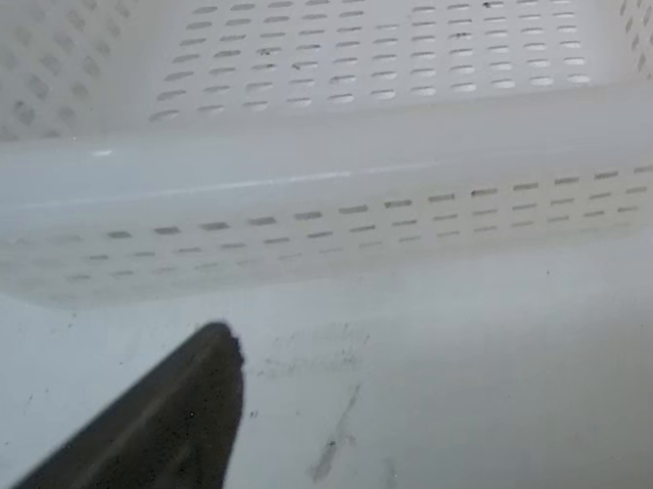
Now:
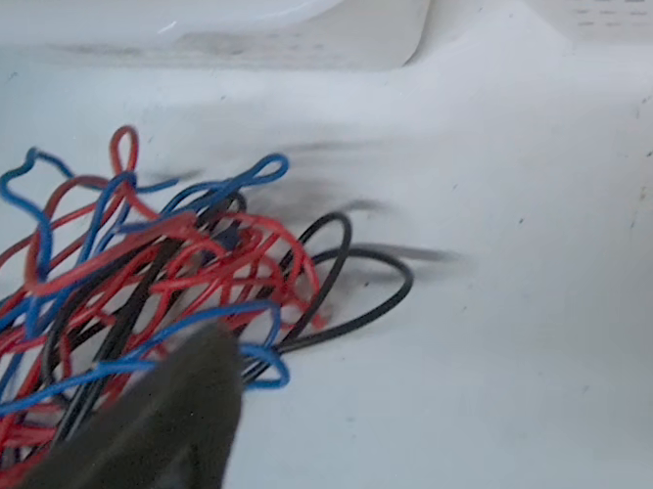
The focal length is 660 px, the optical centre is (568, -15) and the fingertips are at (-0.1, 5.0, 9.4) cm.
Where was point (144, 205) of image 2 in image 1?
out of view
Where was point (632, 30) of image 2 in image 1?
[156, 279]
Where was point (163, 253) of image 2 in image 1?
out of view
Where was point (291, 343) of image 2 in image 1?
out of view
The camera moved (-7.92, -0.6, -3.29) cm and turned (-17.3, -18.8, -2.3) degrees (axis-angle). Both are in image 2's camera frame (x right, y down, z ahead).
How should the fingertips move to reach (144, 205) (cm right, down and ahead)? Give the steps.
In image 1: out of view, so can't triangulate
Depth by eye ≈ 25.5 cm
Right of the camera ≈ -16.5 cm
Down from the camera ≈ 8.0 cm
Offset = (right, down, depth) - fingertips = (-16.5, 8.0, 25.5) - (-0.1, 5.0, 9.4) = (-16.4, 3.0, 16.1) cm
Would the fingertips close on that exact spot? no
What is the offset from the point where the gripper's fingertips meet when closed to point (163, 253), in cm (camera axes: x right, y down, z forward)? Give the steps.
In image 1: out of view, so can't triangulate
Depth by eye ≈ 22.4 cm
Right of the camera ≈ -13.8 cm
Down from the camera ≈ 8.6 cm
Offset = (right, down, depth) - fingertips = (-13.8, 8.6, 22.4) - (-0.1, 5.0, 9.4) = (-13.7, 3.6, 13.0) cm
Would the fingertips close on that exact spot? no
